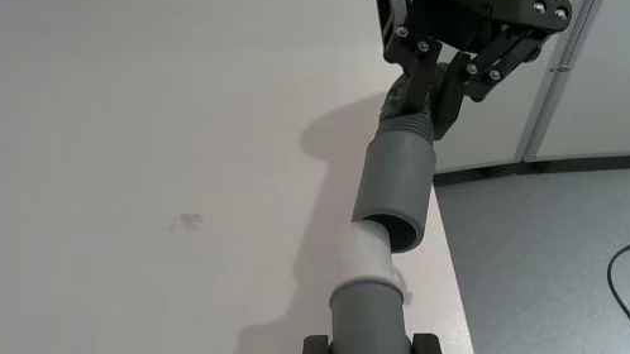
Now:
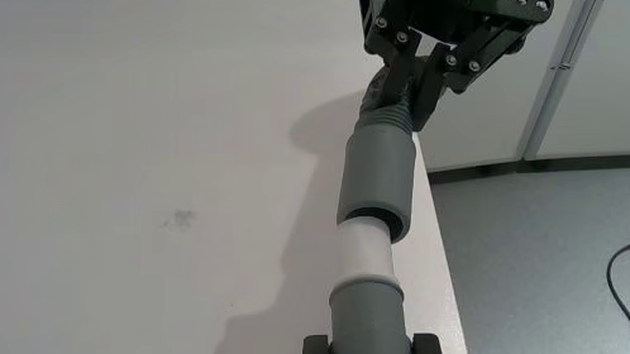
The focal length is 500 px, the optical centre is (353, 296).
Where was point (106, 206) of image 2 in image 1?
[114, 211]
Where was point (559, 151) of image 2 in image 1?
[559, 152]
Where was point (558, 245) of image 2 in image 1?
[559, 246]
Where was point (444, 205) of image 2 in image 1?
[445, 206]
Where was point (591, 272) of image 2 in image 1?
[592, 272]
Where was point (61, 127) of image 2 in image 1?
[67, 133]
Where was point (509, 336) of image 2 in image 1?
[511, 337]
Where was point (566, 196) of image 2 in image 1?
[566, 197]
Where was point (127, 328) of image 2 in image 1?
[136, 331]
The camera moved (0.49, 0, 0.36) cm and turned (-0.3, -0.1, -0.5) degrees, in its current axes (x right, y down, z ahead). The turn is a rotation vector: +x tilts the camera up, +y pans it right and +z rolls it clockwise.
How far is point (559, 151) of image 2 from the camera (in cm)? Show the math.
Same point in image 1: (559, 152)
Lens distortion: small
Corrected for the turn = (559, 152) rotated by (0.3, 0.1, 0.5) degrees = (562, 151)
Shift in x = 562 - 559 = 3 px, too small to triangulate
Depth by eye ~ 108.3 cm
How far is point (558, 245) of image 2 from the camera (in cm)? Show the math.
Same point in image 1: (559, 246)
Lens distortion: small
Corrected for the turn = (559, 246) rotated by (0.3, 0.1, 0.5) degrees = (561, 245)
Shift in x = 561 - 558 = 3 px, too small to triangulate
Depth by eye ~ 103.9 cm
